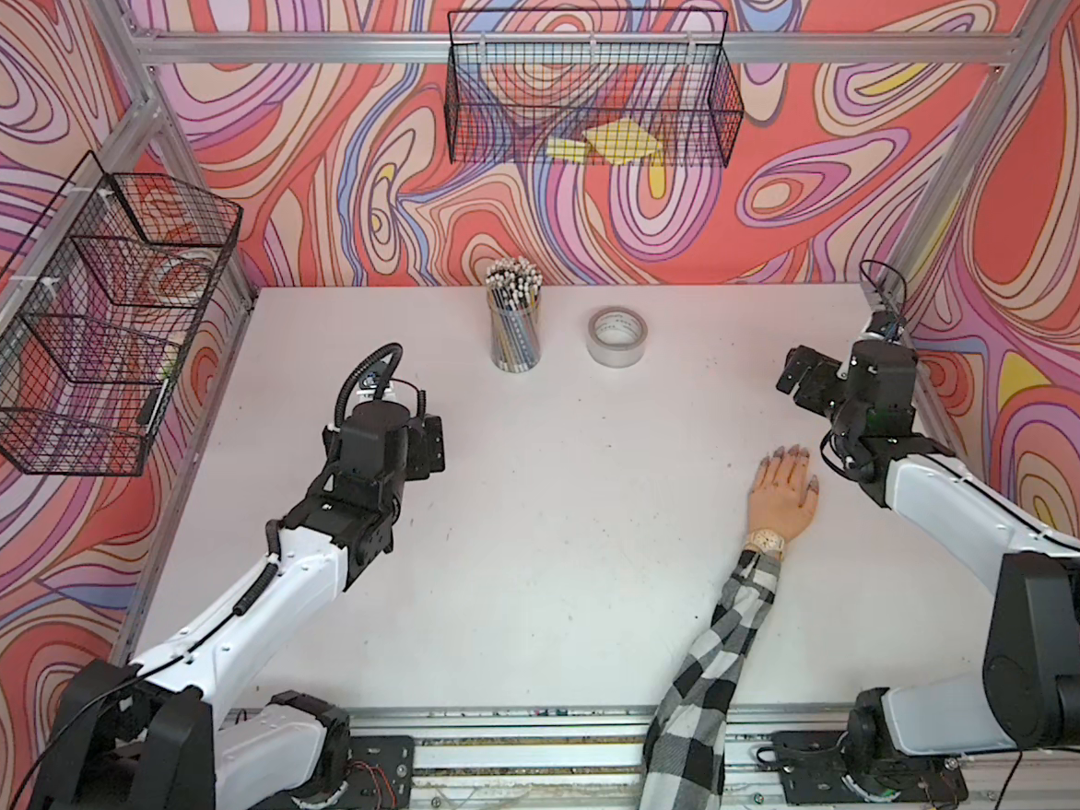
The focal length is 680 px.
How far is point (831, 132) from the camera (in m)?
1.042
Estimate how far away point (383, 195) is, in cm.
111.7
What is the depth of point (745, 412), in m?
1.062
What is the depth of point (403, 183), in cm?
110.6
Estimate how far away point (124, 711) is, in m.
0.448
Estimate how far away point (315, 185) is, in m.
1.105
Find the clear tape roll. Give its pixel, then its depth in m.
(615, 335), 1.151 m
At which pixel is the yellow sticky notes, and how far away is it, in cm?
(616, 141), 93.2 cm
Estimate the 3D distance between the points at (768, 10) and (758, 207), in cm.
32.6
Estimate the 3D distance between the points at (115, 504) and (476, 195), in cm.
69.0
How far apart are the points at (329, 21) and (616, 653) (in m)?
0.904
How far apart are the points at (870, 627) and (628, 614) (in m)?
0.307
